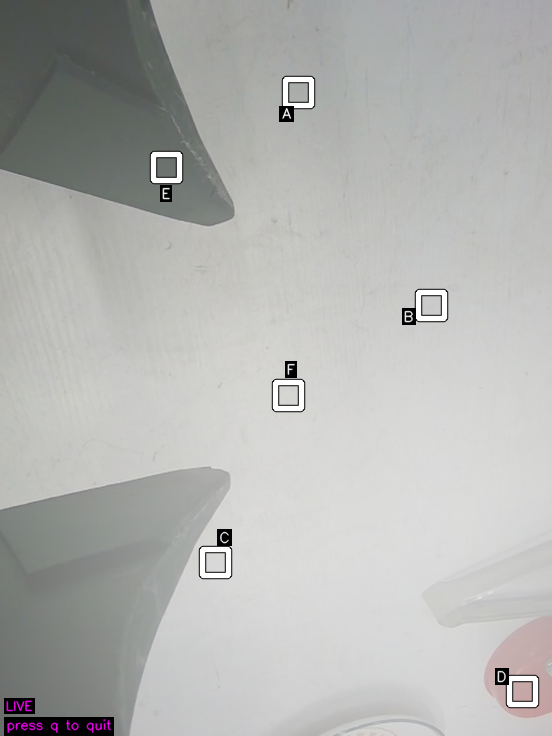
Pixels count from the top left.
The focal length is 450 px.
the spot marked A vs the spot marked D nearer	The spot marked A.
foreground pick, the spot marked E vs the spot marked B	The spot marked E.
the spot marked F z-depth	27 centimetres.
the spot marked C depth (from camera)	30 centimetres.
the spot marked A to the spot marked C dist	28 centimetres.
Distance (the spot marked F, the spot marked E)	18 centimetres.
